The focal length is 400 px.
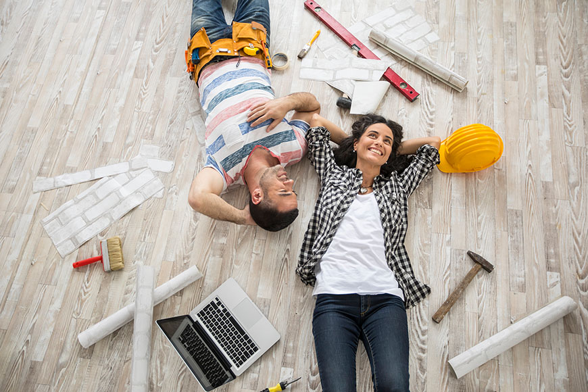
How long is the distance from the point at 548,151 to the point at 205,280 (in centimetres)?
195

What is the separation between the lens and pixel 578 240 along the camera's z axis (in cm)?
201

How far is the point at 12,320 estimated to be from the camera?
6.45 ft

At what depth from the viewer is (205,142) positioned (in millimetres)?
2066

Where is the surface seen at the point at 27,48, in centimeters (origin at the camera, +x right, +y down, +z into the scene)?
(-171, -95, 257)

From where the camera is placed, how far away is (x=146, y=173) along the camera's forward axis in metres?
2.22

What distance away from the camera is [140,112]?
2369mm

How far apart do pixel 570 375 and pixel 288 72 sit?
6.89ft

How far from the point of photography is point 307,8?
258 centimetres

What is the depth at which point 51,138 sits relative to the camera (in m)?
2.33

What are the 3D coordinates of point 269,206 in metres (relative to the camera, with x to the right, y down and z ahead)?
(-0.11, 0.05, 1.80)

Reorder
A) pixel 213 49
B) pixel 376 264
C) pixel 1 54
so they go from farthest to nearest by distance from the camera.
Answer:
pixel 1 54 > pixel 213 49 > pixel 376 264

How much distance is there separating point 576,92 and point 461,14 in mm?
809

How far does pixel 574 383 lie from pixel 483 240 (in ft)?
2.35

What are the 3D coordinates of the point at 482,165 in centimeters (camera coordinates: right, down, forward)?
(95, -15, 203)

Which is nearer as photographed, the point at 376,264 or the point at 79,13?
the point at 376,264

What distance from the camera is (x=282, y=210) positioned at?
5.90 ft

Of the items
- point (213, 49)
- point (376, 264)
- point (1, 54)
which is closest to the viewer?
point (376, 264)

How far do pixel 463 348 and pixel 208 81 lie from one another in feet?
5.98

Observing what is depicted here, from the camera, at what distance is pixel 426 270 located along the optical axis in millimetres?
1998

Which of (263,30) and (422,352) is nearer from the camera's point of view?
(422,352)

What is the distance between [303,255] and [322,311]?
11.3 inches

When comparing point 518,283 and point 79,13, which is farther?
point 79,13
